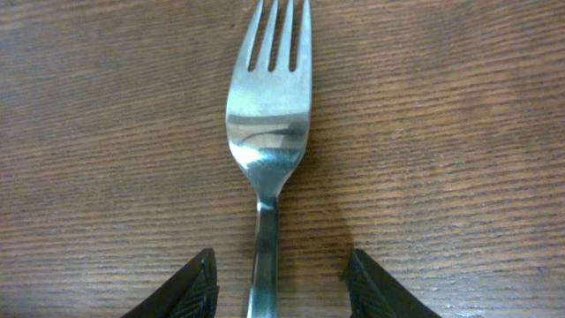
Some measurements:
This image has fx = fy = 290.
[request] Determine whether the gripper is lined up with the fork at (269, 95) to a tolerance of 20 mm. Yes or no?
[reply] No
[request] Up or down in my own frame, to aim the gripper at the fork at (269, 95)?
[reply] Up
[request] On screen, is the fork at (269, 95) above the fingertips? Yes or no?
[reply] Yes
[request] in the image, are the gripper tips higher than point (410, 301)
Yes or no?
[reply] Yes
